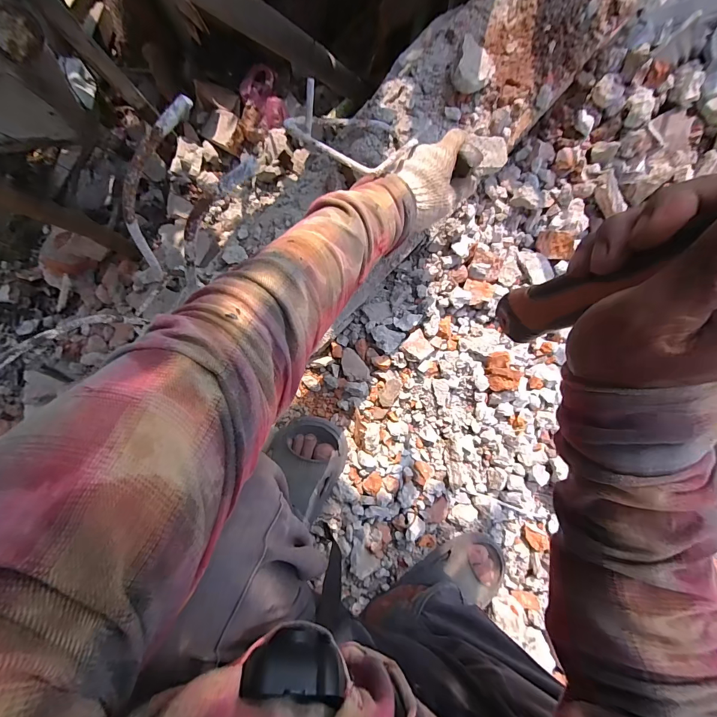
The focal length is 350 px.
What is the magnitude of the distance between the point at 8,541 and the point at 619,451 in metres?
0.236

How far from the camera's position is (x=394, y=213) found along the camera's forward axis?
0.318 meters

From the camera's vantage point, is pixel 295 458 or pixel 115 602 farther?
pixel 295 458

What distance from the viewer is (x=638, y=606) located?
182 millimetres

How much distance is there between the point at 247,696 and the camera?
0.523 ft

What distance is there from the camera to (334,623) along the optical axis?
34.9 centimetres

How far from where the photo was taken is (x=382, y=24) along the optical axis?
0.772 meters

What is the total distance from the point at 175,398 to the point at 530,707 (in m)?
0.382

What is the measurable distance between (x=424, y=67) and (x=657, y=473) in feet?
1.867

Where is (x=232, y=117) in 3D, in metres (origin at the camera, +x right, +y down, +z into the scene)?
(-0.353, -0.676, 0.980)

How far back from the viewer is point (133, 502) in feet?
0.404

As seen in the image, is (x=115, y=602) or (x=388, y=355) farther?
(x=388, y=355)

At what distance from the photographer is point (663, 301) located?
0.125 metres

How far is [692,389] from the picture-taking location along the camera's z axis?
0.145 m

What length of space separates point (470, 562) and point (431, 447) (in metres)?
0.180

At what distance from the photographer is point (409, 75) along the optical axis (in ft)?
1.639

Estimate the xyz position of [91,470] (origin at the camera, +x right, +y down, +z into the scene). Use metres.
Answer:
(-0.095, 0.040, 0.124)

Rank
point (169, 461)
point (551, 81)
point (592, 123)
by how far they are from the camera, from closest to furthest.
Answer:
point (169, 461)
point (551, 81)
point (592, 123)

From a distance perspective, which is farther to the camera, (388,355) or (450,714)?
(388,355)

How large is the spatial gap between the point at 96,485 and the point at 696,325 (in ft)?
0.717

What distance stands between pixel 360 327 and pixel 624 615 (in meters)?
0.425

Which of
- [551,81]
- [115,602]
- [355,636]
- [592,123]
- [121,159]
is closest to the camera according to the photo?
[115,602]

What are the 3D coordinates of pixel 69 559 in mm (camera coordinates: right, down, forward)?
(-87, 61, 105)
